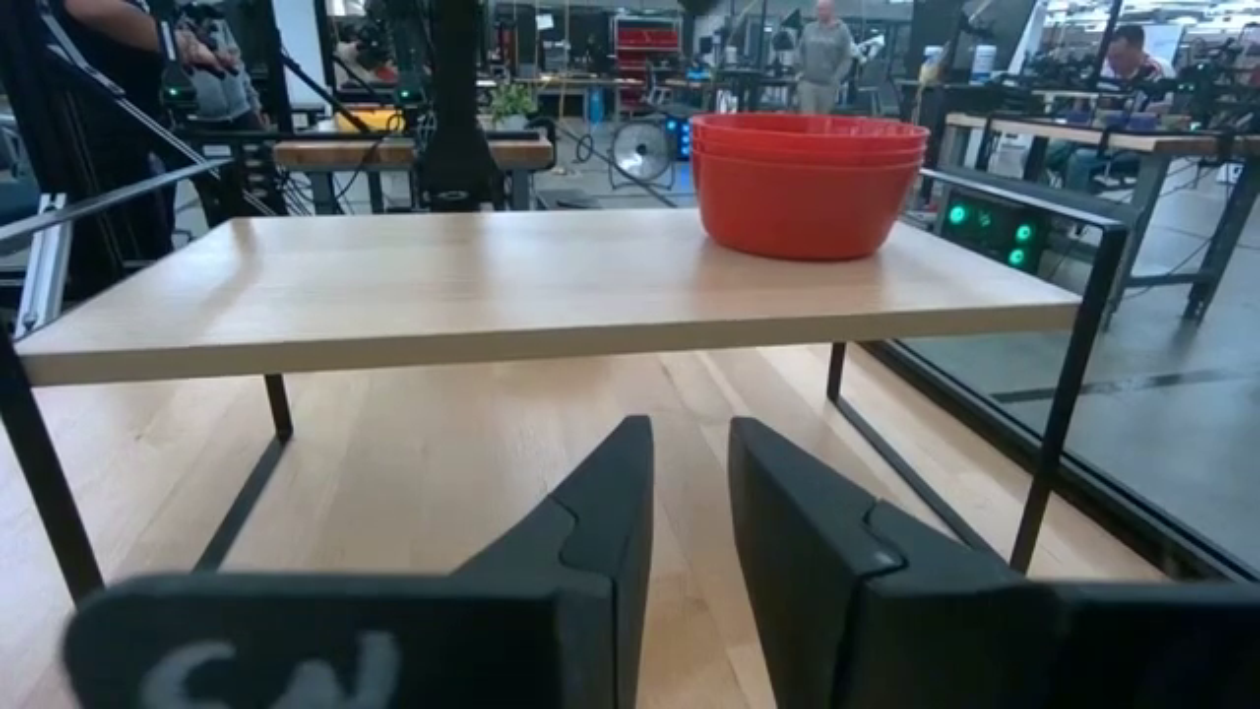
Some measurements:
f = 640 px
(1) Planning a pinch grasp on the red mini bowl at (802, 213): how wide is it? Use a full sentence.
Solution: The physical width of the red mini bowl at (802, 213) comes out to 4.5 cm.
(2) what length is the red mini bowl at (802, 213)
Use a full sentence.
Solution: From one end to the other, the red mini bowl at (802, 213) is roughly 10.1 cm.
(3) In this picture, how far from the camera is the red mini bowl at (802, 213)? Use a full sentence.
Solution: From where the picture was taken, the red mini bowl at (802, 213) is about 30.6 cm away.
